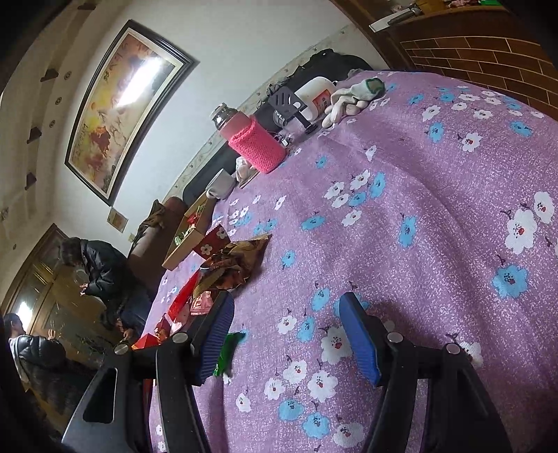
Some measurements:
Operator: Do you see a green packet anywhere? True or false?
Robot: True.
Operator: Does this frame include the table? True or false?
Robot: True.
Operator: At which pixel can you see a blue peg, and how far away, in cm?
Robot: Not visible.
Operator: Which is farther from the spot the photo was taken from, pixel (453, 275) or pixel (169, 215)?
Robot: Pixel (169, 215).
